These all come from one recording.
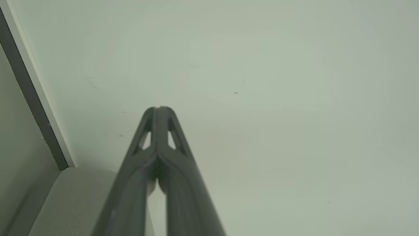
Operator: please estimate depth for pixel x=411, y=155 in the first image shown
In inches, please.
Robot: The camera is 33.2 inches from pixel x=411, y=155 in the first image shown.
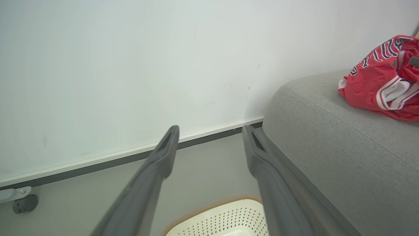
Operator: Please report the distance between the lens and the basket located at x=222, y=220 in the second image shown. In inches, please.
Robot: About 17.1 inches.
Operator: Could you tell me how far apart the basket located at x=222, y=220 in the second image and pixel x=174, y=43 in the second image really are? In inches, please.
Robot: It comes to 20.6 inches.
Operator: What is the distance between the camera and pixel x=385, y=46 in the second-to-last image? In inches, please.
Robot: About 25.2 inches.
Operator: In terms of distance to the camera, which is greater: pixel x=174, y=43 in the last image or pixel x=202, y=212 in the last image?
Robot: That's pixel x=174, y=43 in the last image.
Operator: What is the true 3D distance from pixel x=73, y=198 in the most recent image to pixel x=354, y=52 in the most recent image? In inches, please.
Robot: Roughly 55.2 inches in a straight line.
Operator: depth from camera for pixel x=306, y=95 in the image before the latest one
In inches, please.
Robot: That's 28.5 inches.
